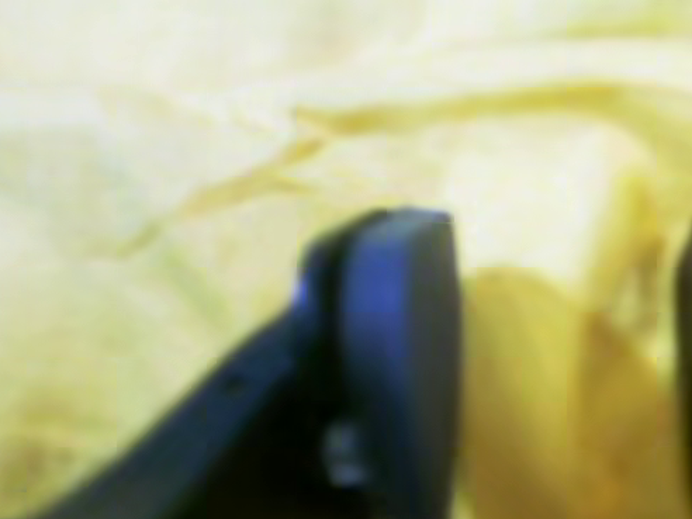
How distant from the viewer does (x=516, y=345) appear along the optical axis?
113 millimetres

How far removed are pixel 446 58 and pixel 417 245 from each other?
0.052 metres

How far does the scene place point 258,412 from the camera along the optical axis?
8.2cm

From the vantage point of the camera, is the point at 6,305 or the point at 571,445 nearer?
the point at 571,445

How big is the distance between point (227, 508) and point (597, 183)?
2.68 inches

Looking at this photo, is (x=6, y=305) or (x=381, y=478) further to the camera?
(x=6, y=305)

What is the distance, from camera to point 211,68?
17.9cm

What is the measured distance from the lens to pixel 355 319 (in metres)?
0.089

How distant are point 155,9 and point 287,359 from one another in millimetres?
131

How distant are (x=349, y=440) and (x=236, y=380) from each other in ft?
0.047

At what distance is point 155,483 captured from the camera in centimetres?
7.4

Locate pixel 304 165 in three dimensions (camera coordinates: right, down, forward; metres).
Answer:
(-0.006, -0.016, 0.144)

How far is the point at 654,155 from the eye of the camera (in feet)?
0.350

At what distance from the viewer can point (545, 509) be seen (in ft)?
0.353

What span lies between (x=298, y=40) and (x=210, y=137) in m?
0.030

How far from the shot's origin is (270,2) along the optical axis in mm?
177

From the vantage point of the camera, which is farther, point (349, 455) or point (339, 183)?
point (339, 183)

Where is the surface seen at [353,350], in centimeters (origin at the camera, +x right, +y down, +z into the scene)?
(0.1, 1.0, 8.9)

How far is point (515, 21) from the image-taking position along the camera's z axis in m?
0.136

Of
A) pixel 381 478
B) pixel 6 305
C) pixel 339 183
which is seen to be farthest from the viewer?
pixel 6 305

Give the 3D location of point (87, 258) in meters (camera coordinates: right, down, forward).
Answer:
(-0.048, 0.000, 0.173)

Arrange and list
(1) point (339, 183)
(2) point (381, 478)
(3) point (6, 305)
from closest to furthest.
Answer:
1. (2) point (381, 478)
2. (1) point (339, 183)
3. (3) point (6, 305)

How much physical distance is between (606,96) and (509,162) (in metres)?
0.018
